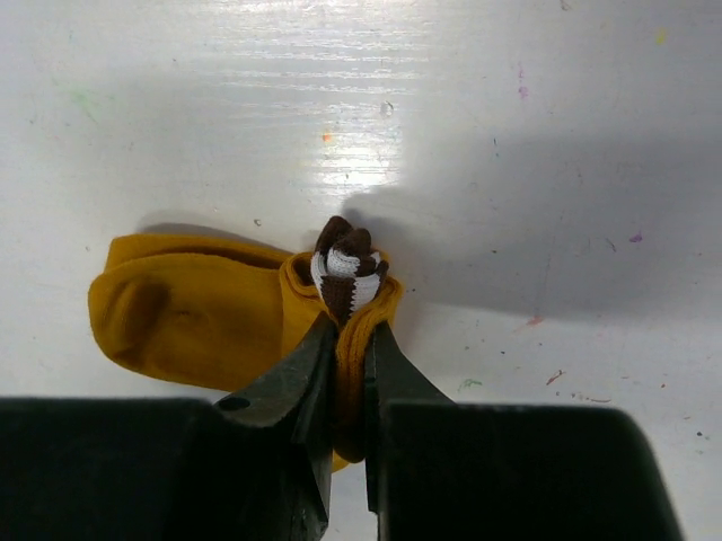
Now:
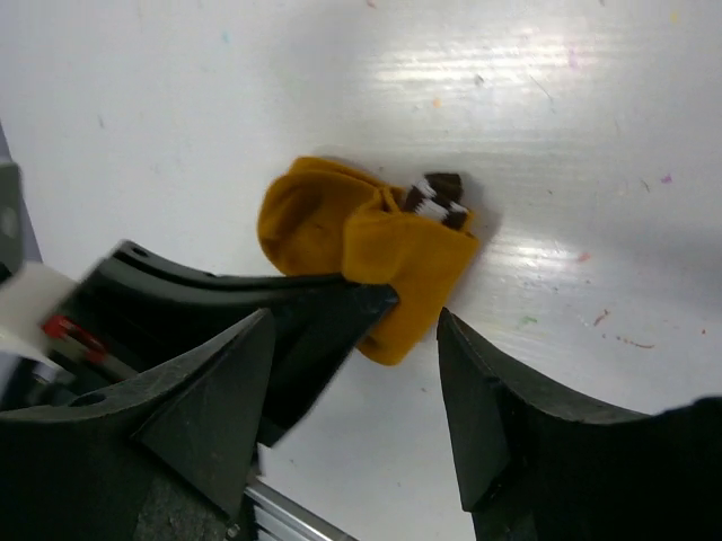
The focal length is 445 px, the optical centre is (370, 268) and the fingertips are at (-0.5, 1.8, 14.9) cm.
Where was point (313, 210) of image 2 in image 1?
[165, 299]
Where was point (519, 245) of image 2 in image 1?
[457, 309]
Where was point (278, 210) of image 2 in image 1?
[114, 314]
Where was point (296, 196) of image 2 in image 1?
[130, 292]
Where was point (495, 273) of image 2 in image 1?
[429, 339]
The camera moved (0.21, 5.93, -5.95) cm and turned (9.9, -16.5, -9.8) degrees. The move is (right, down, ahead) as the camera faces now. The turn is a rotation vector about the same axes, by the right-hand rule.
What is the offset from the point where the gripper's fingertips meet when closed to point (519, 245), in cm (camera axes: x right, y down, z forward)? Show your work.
Same point in image 1: (457, 309)
Lens distortion: small
Corrected for the turn = (457, 309) rotated by (-9.9, 16.5, 9.8) degrees = (591, 426)
Shift in y = 426 - 245 = 181 px
Pixels from centre = 426 - 268 = 158 px
Depth = (focal length * move down - pixels from centre * move ahead) / shift = (445 * 5.93 - 158 * (-5.95)) / 181 = (2638.85 - (-940.1)) / 181 = 3578.95 / 181 = 19.8 cm
Right of the camera = (x - centre x) * depth / focal length = (519 - 370) * 19.8 / 445 = 6.6 cm
Down from the camera = (y - centre y) * depth / focal length = (245 - 268) * 19.8 / 445 = -1.0 cm
From the fingertips = (right, down, depth) - fingertips = (6.6, -1.0, 19.8) - (-0.5, 1.8, 14.9) = (7.1, -2.8, 4.9) cm
Between the fingers? no
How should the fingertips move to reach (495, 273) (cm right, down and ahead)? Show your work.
Same point in image 1: (429, 339)
Lens distortion: small
Corrected for the turn = (429, 339) rotated by (-9.9, 16.5, 9.8) degrees = (552, 453)
Shift in y = 453 - 273 = 180 px
Pixels from centre = 453 - 268 = 185 px
Depth = (focal length * move down - pixels from centre * move ahead) / shift = (445 * 5.93 - 185 * (-5.95)) / 180 = (2638.85 - (-1100.75)) / 180 = 3739.6 / 180 = 20.8 cm
Right of the camera = (x - centre x) * depth / focal length = (495 - 370) * 20.8 / 445 = 5.8 cm
Down from the camera = (y - centre y) * depth / focal length = (273 - 268) * 20.8 / 445 = 0.2 cm
From the fingertips = (right, down, depth) - fingertips = (5.8, 0.2, 20.8) - (-0.5, 1.8, 14.9) = (6.3, -1.6, 5.9) cm
Between the fingers? no
